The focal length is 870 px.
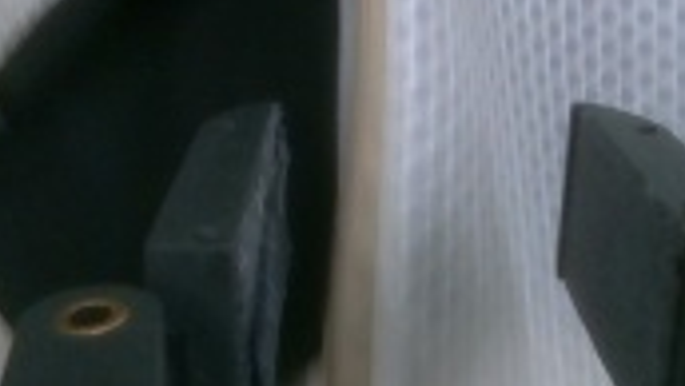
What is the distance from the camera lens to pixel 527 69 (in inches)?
5.02

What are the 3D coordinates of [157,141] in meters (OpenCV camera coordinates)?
(-0.033, -0.009, 0.153)

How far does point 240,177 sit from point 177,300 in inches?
0.59

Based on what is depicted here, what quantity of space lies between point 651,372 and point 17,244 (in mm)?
118

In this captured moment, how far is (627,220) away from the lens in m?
0.081

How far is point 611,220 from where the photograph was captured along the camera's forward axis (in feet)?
0.279

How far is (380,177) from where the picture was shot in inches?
4.34

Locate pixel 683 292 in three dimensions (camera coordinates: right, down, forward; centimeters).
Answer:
(2.7, 0.8, 7.0)

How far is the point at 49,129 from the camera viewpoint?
0.155 meters

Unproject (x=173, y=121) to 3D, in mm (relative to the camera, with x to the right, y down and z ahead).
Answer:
(-30, -13, 153)

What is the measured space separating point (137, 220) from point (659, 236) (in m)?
0.101

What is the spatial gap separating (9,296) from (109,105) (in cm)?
3.8

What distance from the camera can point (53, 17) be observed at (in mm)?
160

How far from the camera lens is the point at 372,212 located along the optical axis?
111 millimetres

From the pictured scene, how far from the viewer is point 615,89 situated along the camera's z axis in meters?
0.130

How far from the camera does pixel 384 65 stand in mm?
110
